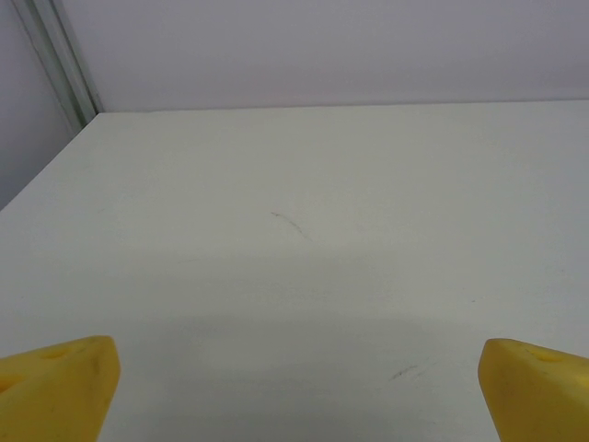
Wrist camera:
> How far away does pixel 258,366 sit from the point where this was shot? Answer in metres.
It's about 0.189 metres away.
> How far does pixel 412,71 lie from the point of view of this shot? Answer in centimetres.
About 41.7 centimetres from the camera.
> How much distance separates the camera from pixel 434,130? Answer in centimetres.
Close to 37.4 centimetres.
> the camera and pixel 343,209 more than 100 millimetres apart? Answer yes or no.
yes
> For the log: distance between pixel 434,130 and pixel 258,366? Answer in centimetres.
Looks like 30.2 centimetres.
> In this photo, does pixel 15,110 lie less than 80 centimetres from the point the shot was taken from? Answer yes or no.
yes
